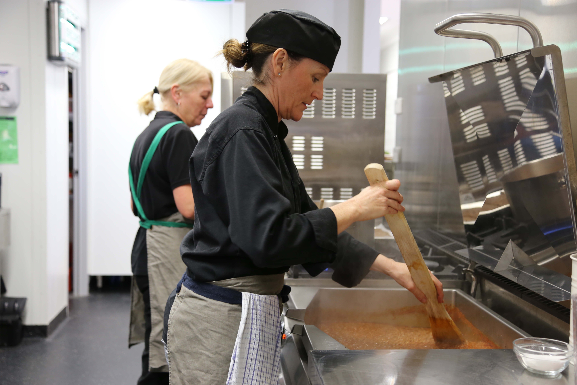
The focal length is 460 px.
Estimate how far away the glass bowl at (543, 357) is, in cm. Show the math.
Edges: (512, 342), (572, 356)
Physical span: about 12.6 cm
Apparent span = sqrt((572 - 512)^2 + (356 - 342)^2) = 62 px
Depth = focal length * physical span / apparent span = 460 * 12.6 / 62 = 93.5 cm
